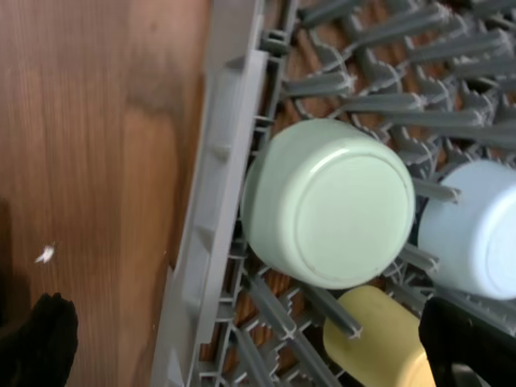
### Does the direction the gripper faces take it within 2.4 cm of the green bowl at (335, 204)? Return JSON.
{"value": false}

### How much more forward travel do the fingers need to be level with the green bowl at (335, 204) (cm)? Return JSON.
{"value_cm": 11.1}

